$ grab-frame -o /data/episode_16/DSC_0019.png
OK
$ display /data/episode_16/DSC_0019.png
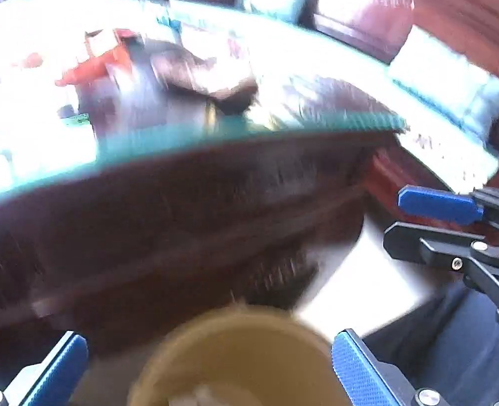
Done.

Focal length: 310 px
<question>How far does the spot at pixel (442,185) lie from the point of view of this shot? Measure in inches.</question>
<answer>26.1</answer>
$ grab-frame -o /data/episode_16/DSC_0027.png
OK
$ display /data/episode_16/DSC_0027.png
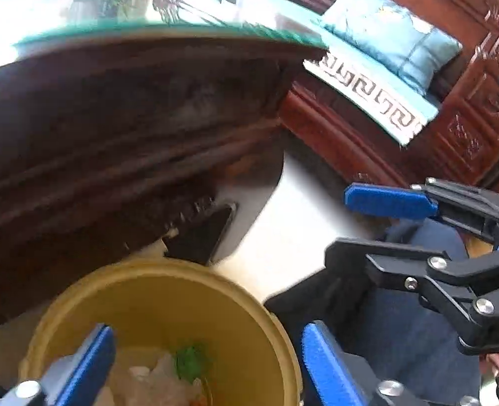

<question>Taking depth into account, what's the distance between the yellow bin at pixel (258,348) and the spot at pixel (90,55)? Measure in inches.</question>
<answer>13.9</answer>
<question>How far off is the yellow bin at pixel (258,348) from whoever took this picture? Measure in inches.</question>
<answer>13.8</answer>
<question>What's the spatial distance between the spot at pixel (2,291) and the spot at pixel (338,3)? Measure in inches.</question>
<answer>51.8</answer>
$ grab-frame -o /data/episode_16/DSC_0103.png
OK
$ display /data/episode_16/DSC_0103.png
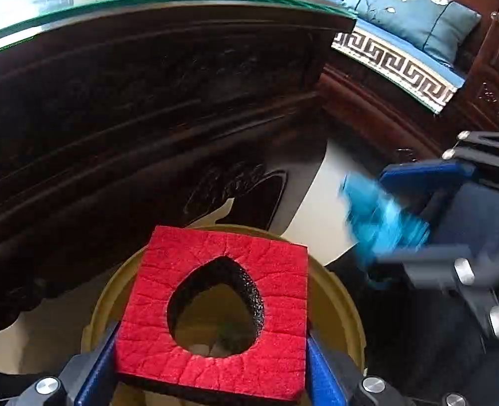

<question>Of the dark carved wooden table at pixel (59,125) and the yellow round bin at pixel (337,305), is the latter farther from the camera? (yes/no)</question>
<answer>Yes</answer>
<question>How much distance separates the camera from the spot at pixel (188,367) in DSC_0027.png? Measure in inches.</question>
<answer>17.8</answer>
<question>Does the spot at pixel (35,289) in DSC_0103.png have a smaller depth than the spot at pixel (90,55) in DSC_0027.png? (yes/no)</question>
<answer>No</answer>
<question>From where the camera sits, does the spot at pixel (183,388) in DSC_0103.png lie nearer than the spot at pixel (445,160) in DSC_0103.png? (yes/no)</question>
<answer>Yes</answer>
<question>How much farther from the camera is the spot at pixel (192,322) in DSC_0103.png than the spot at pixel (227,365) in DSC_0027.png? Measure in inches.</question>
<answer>2.8</answer>
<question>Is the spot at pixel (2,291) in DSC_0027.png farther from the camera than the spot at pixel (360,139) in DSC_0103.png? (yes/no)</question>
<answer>No</answer>
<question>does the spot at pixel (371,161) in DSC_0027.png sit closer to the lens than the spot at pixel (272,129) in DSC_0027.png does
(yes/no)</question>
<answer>No</answer>
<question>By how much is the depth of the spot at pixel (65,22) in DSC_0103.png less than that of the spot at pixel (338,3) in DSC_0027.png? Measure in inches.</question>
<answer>33.9</answer>
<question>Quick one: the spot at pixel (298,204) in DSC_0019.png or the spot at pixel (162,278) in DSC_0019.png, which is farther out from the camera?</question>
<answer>spot at pixel (298,204) in DSC_0019.png</answer>
